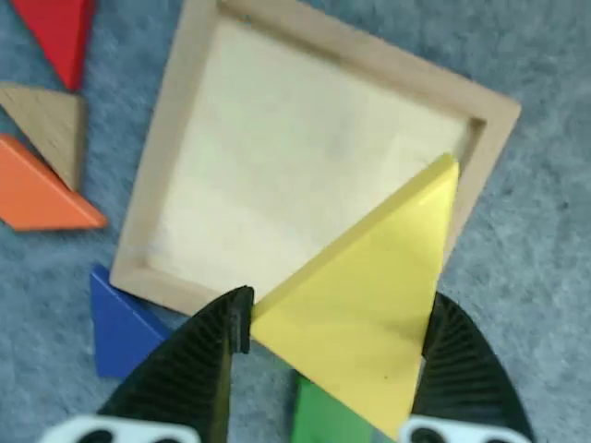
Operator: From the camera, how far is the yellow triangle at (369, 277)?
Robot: ~10.7 centimetres.
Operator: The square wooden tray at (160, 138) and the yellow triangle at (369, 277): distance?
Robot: ~9.6 centimetres.
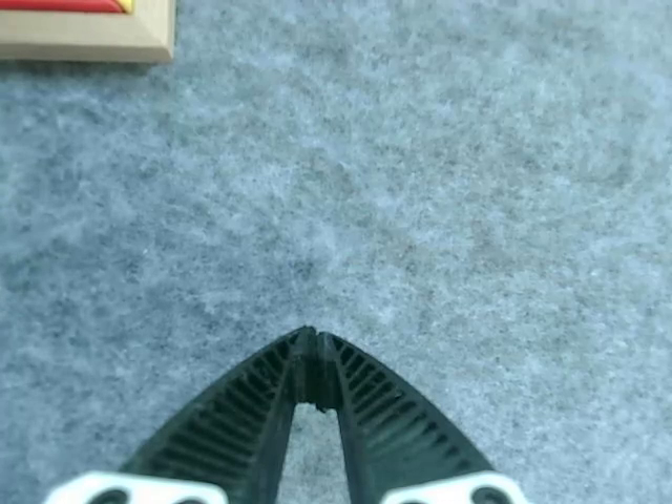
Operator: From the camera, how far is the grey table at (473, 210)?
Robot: ~14.2 centimetres.
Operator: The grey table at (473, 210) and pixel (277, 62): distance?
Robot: ~7.3 centimetres.
